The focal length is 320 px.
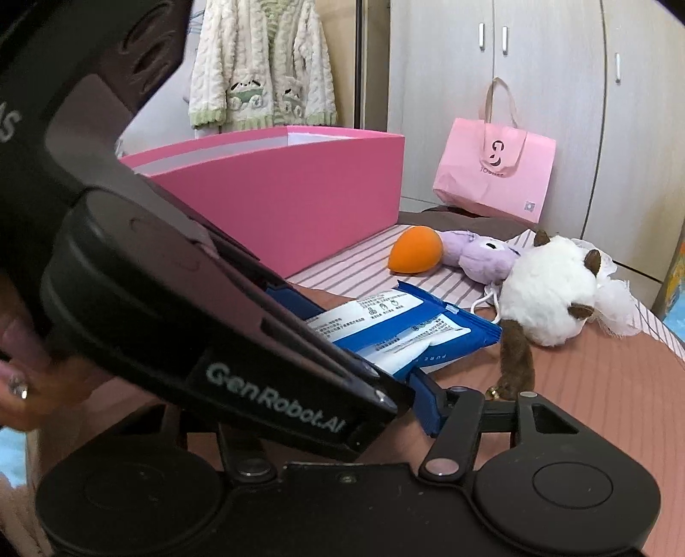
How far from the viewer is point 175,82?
1.11 m

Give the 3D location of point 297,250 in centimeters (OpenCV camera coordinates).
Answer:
(-4.1, -4.4, 26.3)

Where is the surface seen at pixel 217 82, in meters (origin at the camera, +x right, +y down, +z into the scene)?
(-0.409, -0.697, 0.772)

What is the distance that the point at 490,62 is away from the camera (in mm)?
673

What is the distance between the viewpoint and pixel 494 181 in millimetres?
746

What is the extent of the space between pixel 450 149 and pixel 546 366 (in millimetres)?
800

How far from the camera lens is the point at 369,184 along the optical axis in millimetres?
306

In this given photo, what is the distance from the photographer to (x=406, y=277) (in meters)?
0.28

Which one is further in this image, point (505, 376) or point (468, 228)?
point (468, 228)

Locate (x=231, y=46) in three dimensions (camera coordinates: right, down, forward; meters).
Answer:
(-0.376, -0.835, 0.738)

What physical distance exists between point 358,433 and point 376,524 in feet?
0.12

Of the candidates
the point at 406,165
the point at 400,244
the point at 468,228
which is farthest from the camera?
the point at 406,165

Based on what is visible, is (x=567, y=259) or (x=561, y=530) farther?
(x=567, y=259)

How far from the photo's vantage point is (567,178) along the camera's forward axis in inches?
28.31

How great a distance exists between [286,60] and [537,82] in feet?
2.77

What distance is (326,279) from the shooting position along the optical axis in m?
0.27

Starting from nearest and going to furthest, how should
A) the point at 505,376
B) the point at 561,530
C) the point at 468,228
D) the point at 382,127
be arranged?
the point at 561,530
the point at 505,376
the point at 468,228
the point at 382,127

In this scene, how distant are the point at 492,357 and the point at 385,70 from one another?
1.30m

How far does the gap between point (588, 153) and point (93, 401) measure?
1099 millimetres

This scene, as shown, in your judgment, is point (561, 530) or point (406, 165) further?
point (406, 165)

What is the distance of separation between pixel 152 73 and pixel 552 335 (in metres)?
0.26

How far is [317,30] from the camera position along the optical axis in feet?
2.87

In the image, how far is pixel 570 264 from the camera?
0.17 meters
